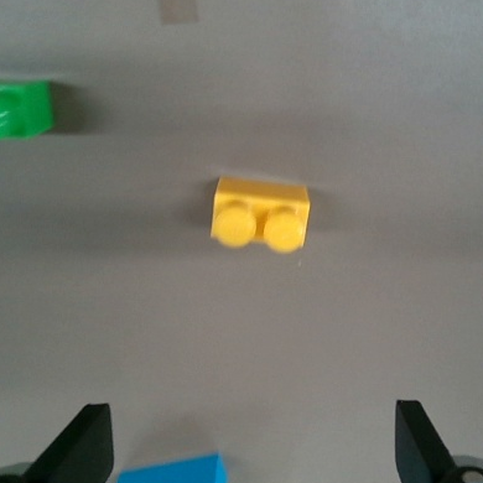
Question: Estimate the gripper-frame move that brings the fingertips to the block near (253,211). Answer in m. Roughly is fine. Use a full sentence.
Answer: You'd move 0.01 m to the left, 0.06 m up and 0.16 m forward.

